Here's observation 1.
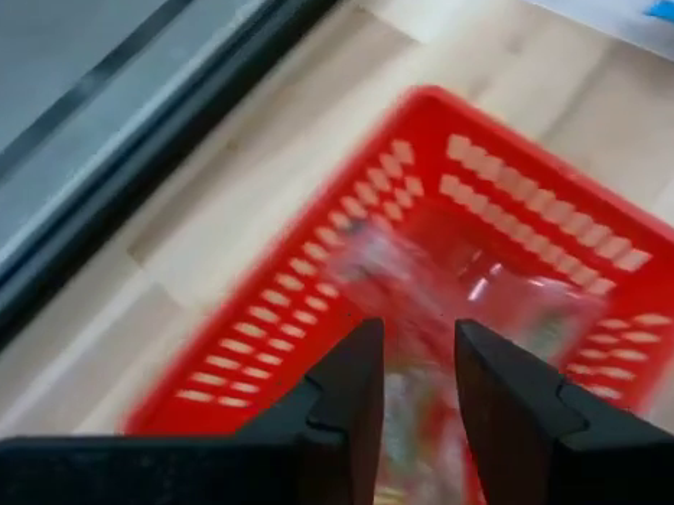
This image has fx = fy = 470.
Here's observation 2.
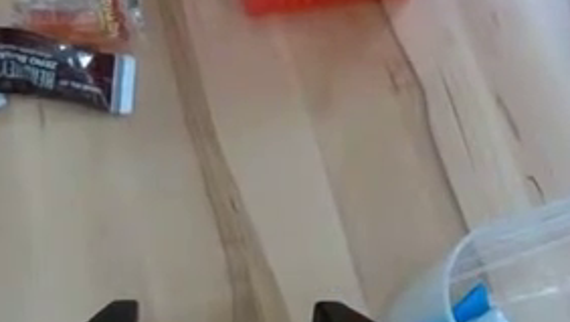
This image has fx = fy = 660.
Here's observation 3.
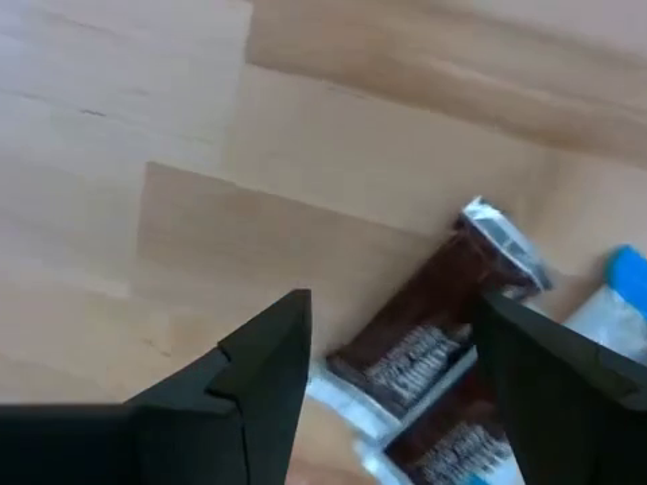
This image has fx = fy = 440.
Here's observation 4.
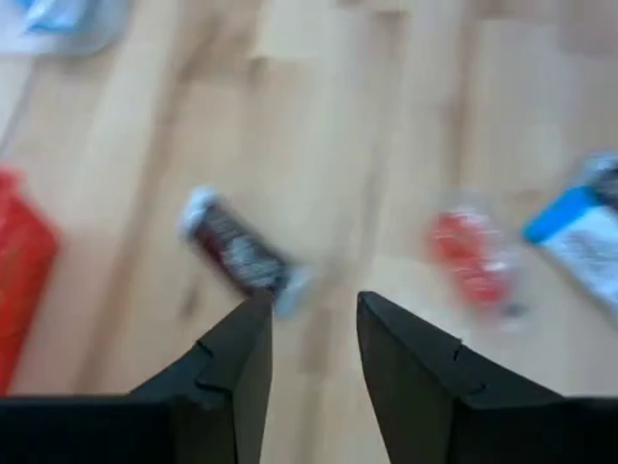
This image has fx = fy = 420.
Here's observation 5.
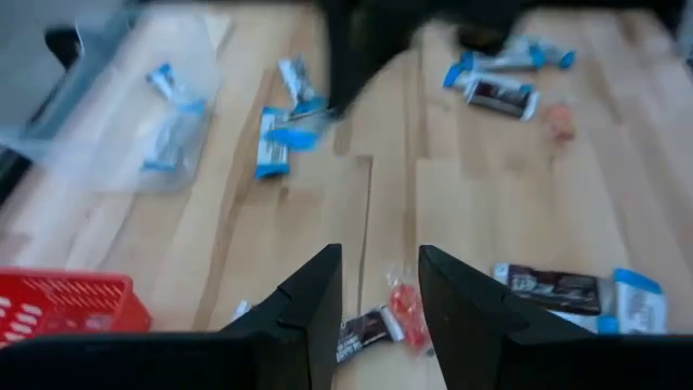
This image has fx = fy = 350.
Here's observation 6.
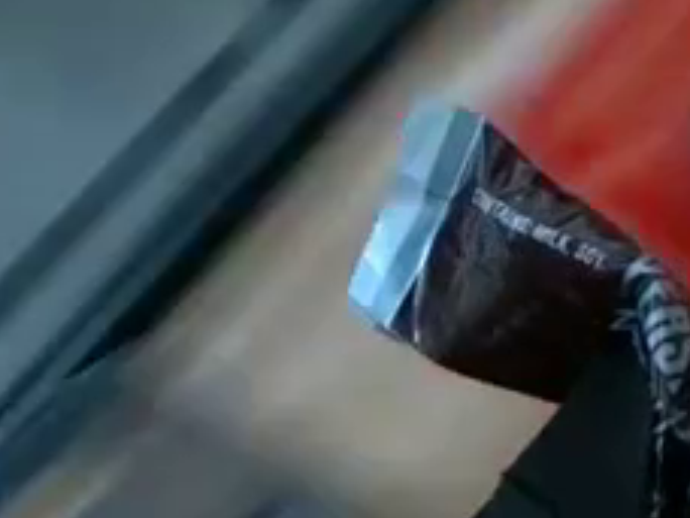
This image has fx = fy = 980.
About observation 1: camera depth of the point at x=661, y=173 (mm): 188
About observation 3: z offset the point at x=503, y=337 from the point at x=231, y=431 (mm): 32
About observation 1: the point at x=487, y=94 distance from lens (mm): 215
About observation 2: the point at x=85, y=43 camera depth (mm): 294
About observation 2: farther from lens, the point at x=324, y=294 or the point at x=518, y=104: point at x=518, y=104
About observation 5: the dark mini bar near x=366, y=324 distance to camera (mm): 259
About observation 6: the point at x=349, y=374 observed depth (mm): 310
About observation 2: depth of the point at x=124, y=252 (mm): 271
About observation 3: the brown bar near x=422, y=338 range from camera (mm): 116
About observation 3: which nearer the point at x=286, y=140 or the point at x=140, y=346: point at x=286, y=140
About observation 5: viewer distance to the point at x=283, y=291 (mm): 73
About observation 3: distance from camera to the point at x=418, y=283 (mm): 116
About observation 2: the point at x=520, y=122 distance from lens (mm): 329
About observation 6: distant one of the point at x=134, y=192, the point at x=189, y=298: point at x=134, y=192
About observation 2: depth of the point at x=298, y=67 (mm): 318
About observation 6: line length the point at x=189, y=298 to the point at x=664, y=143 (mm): 171
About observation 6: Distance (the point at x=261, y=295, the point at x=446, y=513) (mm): 103
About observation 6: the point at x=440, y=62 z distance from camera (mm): 340
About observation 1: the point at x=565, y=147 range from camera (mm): 200
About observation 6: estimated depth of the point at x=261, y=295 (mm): 340
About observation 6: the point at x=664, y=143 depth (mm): 271
